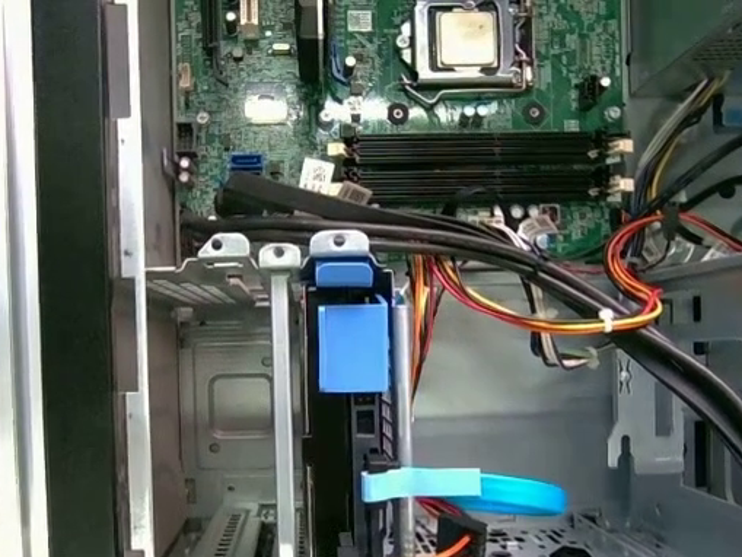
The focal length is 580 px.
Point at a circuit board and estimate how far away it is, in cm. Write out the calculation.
Position in the image: (244, 95)
Edge pixels: (178, 106), (620, 106)
Size in pixels = 620 − 178 = 442 px
Real size ≈ 24.1 cm
Distance from the camera = focal length × real size / size in pixels = 580 × 24.1 / 442 = 31.6 cm
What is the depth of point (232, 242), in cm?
16.9
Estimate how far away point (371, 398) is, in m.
0.177
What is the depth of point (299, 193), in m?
0.242
